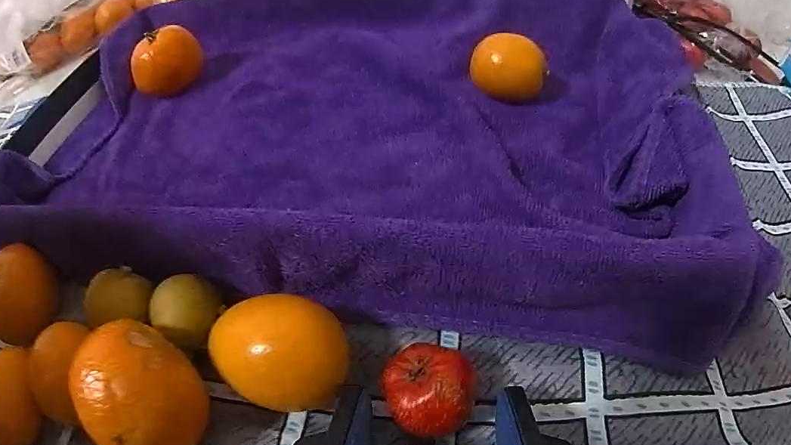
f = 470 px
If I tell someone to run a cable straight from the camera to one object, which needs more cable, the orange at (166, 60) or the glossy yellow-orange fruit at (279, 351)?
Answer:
The orange.
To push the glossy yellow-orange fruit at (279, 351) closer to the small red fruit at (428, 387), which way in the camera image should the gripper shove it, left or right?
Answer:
Right.
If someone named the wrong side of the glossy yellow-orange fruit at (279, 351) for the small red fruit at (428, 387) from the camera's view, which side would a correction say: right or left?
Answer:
Right.
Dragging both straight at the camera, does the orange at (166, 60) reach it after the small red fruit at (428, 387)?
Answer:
Yes.
